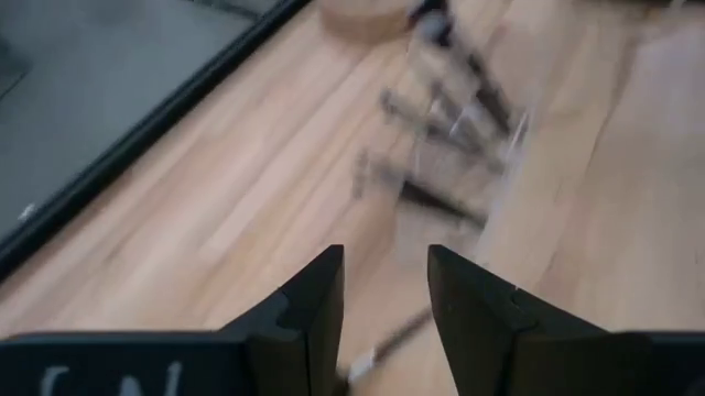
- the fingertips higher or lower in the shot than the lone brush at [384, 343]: Higher.
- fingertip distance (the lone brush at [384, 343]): 0.163 m.
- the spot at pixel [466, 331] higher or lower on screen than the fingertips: Lower.
